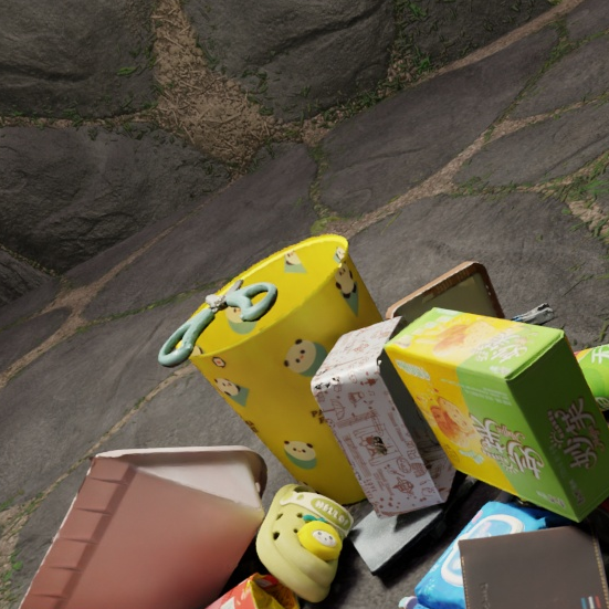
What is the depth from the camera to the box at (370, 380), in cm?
109.7
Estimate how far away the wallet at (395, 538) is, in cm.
107.7
